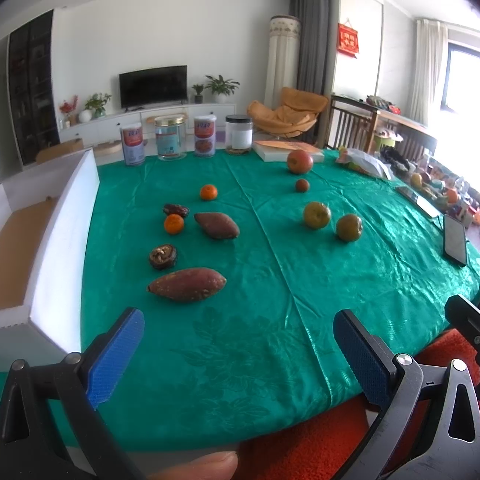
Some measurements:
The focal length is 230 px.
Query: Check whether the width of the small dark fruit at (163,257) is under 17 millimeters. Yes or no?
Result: No.
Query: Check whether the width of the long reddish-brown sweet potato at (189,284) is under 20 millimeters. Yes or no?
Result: No.
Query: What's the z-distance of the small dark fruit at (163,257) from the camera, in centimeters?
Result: About 29.2 centimeters from the camera.
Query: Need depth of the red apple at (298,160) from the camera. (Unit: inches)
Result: 21.0 inches from the camera.
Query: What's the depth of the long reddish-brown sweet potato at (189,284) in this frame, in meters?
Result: About 0.248 meters.
